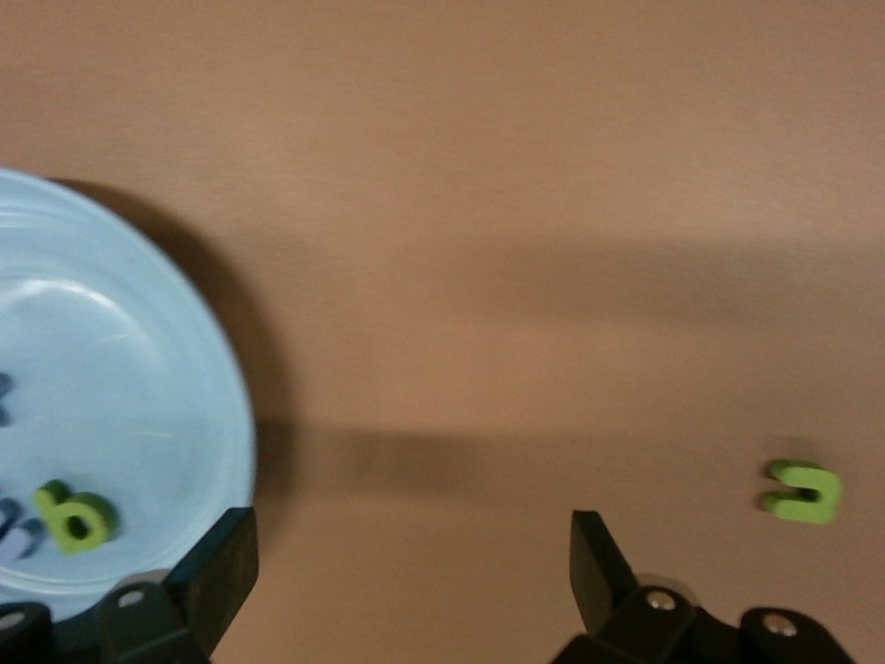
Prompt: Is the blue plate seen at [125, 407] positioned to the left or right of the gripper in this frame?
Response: Left, I think.

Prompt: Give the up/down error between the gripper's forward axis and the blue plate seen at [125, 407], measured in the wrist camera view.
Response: Nudge it 2.8 cm up.

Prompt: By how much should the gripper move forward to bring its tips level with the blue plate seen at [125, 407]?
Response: About 5.9 cm.

